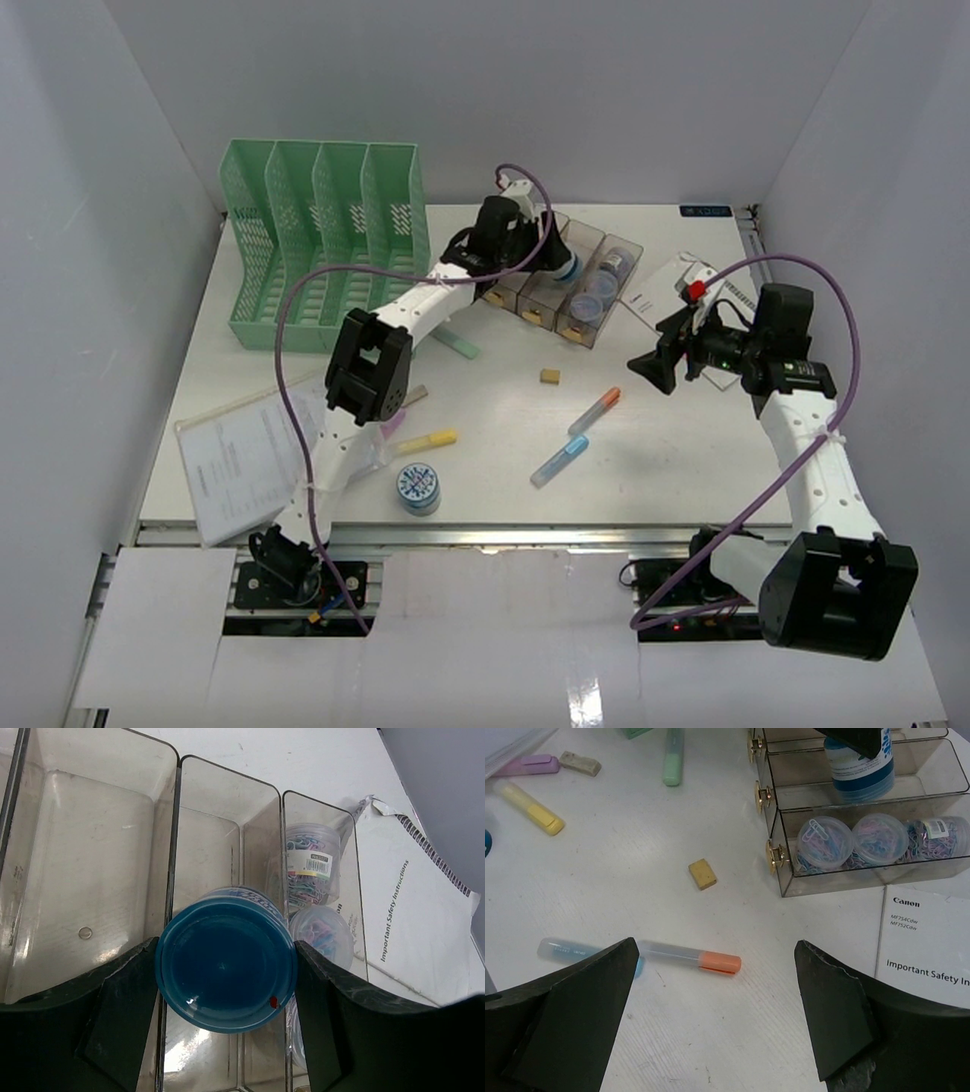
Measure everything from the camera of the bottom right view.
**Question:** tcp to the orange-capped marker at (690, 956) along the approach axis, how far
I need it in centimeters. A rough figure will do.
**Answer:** approx. 9 centimeters

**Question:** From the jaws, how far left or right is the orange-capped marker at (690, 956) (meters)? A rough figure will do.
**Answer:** left by 0.03 meters

